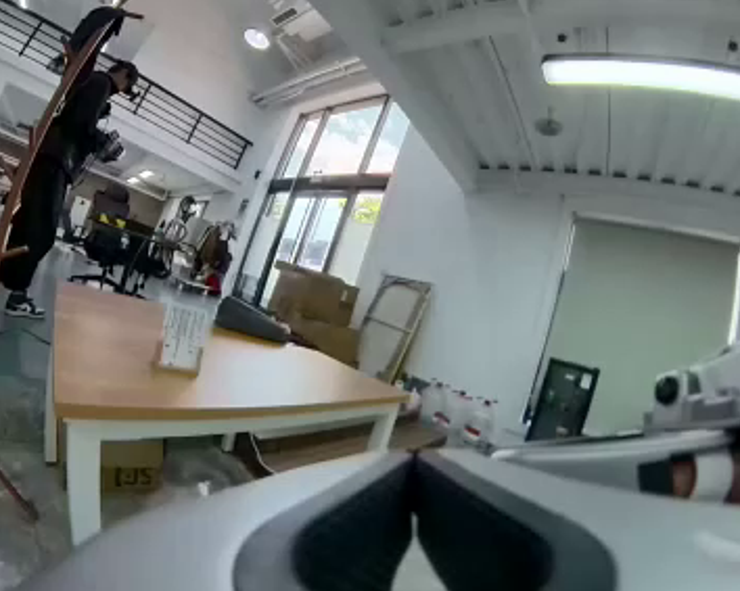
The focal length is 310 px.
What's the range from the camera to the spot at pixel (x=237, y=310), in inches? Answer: 51.4 in
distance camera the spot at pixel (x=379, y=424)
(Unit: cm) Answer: 110.3 cm
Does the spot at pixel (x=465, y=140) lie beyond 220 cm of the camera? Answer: yes
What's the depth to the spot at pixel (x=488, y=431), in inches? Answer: 105.2 in
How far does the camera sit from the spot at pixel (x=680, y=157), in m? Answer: 1.785 m
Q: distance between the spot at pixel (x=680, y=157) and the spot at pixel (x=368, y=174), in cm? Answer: 396.3 cm
